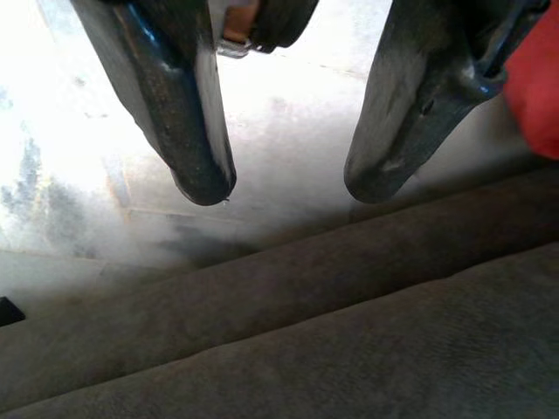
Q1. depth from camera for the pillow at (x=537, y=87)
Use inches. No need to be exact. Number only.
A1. 16

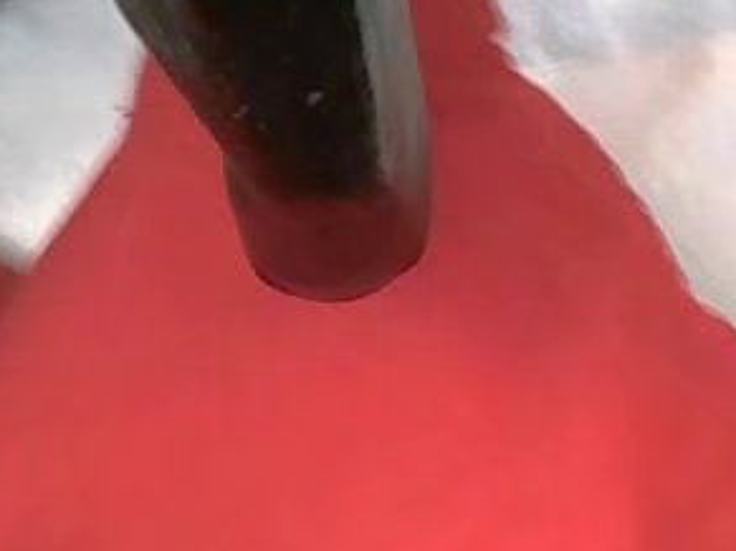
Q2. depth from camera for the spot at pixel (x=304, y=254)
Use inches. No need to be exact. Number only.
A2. 3

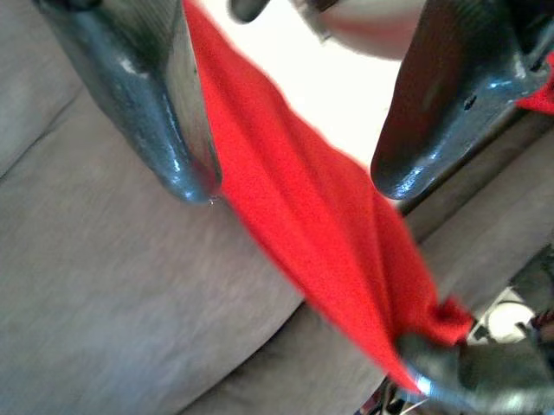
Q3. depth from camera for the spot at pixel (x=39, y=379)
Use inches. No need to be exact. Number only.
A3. 14

